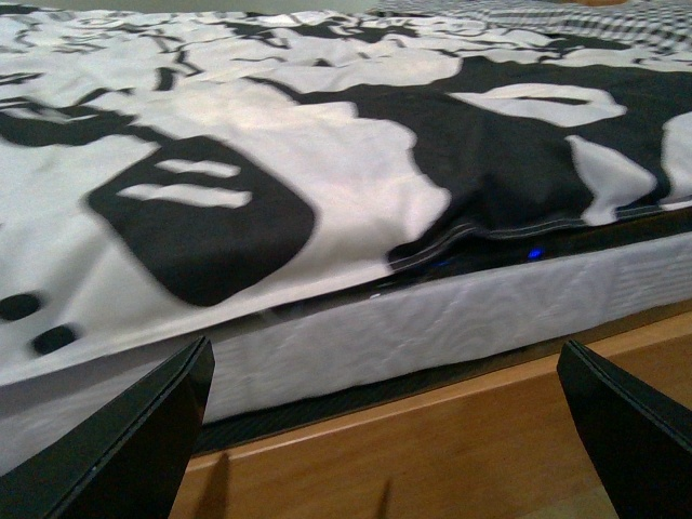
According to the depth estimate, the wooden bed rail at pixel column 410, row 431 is 21.8 centimetres from the camera.
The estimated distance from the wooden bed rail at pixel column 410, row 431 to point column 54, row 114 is 27.8 centimetres.
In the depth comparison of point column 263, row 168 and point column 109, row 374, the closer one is point column 109, row 374.
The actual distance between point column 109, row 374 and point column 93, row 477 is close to 10.8 centimetres.
